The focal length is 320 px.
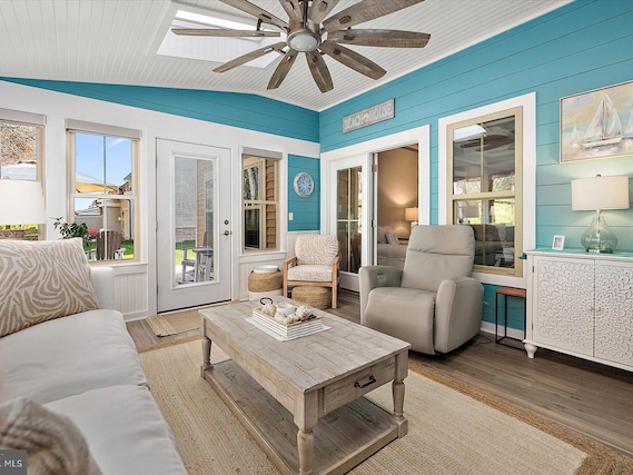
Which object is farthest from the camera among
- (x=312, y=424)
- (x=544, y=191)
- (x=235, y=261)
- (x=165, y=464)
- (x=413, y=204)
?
(x=413, y=204)

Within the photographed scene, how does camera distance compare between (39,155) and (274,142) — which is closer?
(39,155)

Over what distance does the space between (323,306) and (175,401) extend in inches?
88.9

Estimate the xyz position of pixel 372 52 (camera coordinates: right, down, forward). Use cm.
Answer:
(59, -197, 347)

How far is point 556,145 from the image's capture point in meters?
2.82

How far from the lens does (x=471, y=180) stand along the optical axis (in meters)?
3.44

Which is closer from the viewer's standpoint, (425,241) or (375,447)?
(375,447)

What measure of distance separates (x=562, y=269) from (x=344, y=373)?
2.05 metres

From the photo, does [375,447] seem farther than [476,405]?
No

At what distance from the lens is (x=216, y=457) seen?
1500 mm

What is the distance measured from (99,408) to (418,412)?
161 centimetres

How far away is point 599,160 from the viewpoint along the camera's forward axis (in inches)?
103

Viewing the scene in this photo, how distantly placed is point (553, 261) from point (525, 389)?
98 centimetres

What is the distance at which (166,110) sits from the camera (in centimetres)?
376

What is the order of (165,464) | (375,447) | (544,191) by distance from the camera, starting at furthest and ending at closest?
(544,191), (375,447), (165,464)

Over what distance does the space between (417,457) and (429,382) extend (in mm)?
756

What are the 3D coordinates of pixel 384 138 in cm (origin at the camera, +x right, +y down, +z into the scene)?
(88, -130, 425)

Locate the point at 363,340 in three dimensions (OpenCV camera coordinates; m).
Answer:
(0.25, 0.55, 1.73)

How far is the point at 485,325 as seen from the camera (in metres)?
3.32

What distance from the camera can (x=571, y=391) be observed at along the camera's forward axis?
2.16 m

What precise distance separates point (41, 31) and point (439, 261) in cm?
366

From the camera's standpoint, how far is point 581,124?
267 cm

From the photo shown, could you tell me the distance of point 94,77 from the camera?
3.14m
